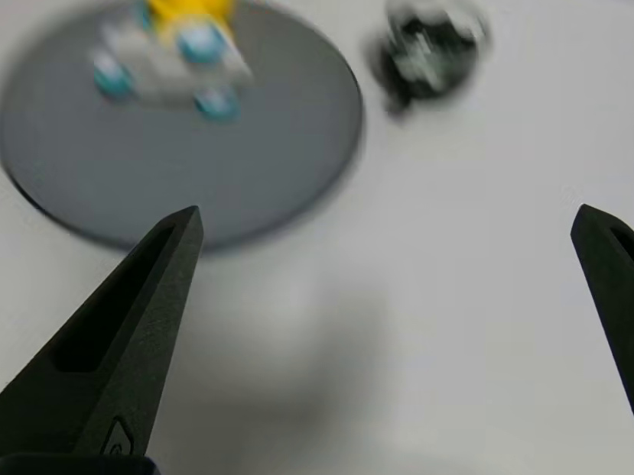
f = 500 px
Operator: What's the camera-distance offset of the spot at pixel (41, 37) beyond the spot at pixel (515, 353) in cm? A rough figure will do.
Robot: Approximately 6 centimeters.
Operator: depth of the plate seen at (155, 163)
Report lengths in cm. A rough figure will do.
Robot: About 30 centimeters.
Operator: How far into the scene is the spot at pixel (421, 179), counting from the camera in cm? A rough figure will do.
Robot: Somewhere near 34 centimeters.
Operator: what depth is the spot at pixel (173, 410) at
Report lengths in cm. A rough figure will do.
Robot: The depth is 23 centimeters.
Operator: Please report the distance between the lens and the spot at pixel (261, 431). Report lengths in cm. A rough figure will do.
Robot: That's 23 centimeters.
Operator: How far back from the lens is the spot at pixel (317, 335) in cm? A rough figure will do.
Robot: Around 26 centimeters.
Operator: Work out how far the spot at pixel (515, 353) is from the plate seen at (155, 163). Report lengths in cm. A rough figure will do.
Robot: It comes to 24 centimeters.
